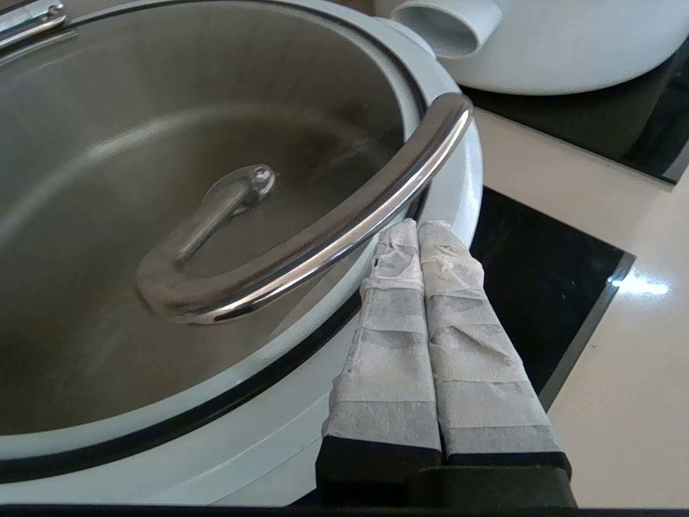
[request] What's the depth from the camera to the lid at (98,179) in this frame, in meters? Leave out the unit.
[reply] 0.356
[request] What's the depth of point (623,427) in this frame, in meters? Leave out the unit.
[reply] 0.248
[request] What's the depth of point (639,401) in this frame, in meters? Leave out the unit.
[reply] 0.255
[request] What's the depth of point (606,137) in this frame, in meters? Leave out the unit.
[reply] 0.380
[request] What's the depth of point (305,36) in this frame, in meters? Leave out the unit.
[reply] 0.310
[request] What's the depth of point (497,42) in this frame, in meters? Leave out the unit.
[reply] 0.378
